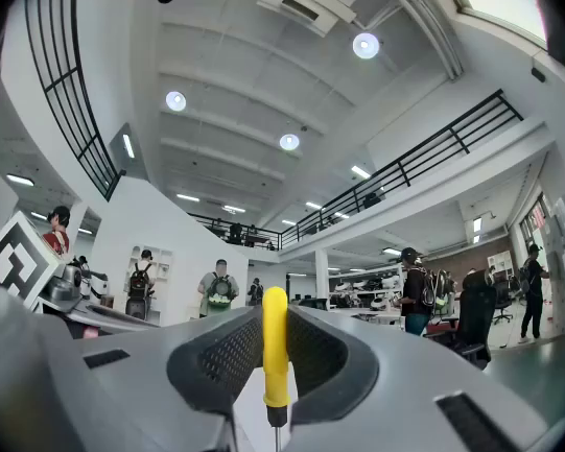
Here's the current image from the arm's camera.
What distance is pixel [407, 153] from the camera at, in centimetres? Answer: 267.4cm
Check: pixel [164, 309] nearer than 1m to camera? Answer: no
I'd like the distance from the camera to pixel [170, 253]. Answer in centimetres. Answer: 316.9cm
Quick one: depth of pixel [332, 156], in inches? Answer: 182.6in
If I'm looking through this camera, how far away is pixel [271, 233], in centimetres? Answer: 654.3cm
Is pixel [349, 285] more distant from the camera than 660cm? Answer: no
